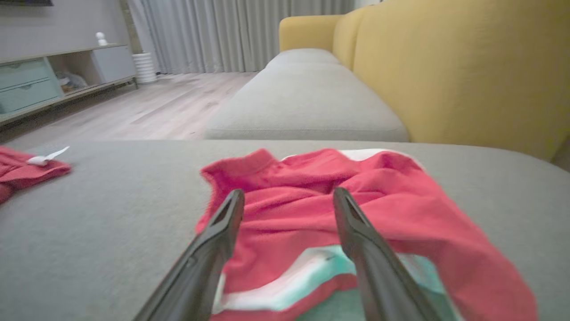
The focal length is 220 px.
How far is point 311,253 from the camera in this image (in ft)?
0.53

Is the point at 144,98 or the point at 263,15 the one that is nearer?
the point at 144,98

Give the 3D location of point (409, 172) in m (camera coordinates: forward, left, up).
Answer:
(0.242, -0.137, 0.006)

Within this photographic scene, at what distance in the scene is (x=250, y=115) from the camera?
59.0 cm

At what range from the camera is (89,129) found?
1.55m

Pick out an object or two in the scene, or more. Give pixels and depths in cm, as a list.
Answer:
- low cabinet [44,80]: 161.5 cm

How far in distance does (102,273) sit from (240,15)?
3.66m

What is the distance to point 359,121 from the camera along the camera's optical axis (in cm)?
55.5

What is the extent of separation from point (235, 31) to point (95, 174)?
3500 mm

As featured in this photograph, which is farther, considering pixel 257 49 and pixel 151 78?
pixel 257 49

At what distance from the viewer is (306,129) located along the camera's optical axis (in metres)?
0.55

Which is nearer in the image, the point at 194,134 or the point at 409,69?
the point at 409,69

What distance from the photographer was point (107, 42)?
249.0 cm

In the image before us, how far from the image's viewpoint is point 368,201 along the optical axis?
0.18 metres

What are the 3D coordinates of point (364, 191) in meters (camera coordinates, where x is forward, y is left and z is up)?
(0.184, -0.066, -0.011)

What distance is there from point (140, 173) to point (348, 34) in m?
1.60

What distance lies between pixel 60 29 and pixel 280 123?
287.4cm

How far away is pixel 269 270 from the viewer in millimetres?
152
